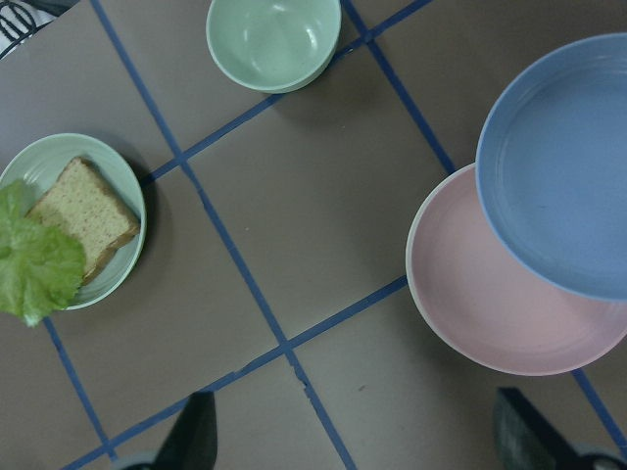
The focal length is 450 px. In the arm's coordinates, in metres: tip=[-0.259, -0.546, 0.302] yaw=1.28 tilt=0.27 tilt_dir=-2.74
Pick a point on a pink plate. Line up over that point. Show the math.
Pink plate: at (493, 310)
Going straight down, the gripper lands at: (384, 320)
Offset right in the picture: about 0.105 m
Offset up in the picture: about 0.009 m
Picture right, in the arm's axes = (cos(yaw), sin(yaw)) = (cos(1.28), sin(1.28)) = (0.287, 0.958)
Picture up, in the arm's axes = (-sin(yaw), cos(yaw)) = (-0.958, 0.287)
Move = offset right * picture right + offset up * picture up = 0.105 * (0.287, 0.958) + 0.009 * (-0.958, 0.287) = (0.022, 0.103) m
Goal = tip + move = (-0.259, -0.546) + (0.022, 0.103) = (-0.237, -0.443) m
Distance to move = sqrt(0.022^2 + 0.103^2) = 0.105 m
Lined up already (within 0.02 m)? 0.105 >= 0.02, so no
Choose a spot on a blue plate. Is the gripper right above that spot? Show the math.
Blue plate: at (552, 152)
Going straight down, the gripper lands at: (384, 320)
Offset right in the picture: about 0.137 m
Offset up in the picture: about 0.138 m
Picture right, in the arm's axes = (cos(yaw), sin(yaw)) = (cos(1.28), sin(1.28)) = (0.287, 0.958)
Picture up, in the arm's axes = (-sin(yaw), cos(yaw)) = (-0.958, 0.287)
Move = offset right * picture right + offset up * picture up = 0.137 * (0.287, 0.958) + 0.138 * (-0.958, 0.287) = (-0.093, 0.171) m
Goal = tip + move = (-0.259, -0.546) + (-0.093, 0.171) = (-0.352, -0.375) m
Distance to move = sqrt((-0.093)^2 + 0.171^2) = 0.195 m
Lined up (within 0.02 m)? 0.195 >= 0.02, so no
